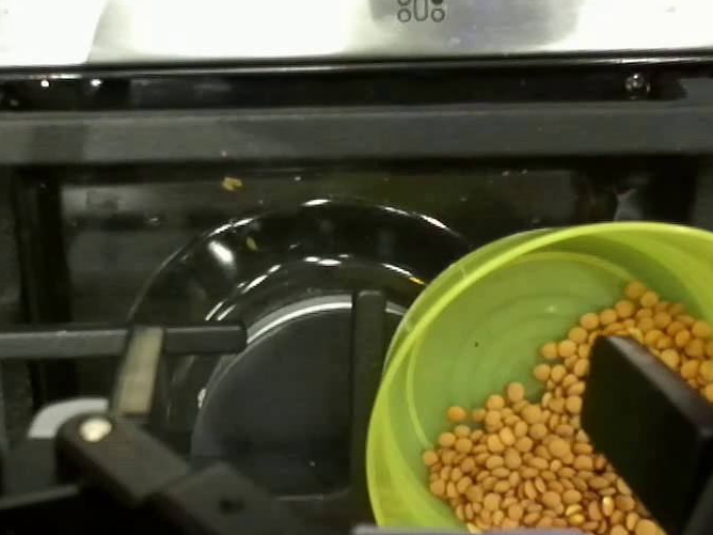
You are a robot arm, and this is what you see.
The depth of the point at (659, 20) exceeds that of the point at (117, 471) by 15.1 cm.
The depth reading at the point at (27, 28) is 21.9 cm.
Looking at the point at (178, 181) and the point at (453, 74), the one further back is the point at (178, 181).
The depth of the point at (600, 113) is 23.1 cm.
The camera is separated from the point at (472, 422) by 24.4 cm.
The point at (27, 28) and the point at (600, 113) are 16.6 cm apart.
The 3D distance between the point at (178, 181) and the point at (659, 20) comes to 16.3 cm.
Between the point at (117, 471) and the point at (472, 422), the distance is 15.9 cm.
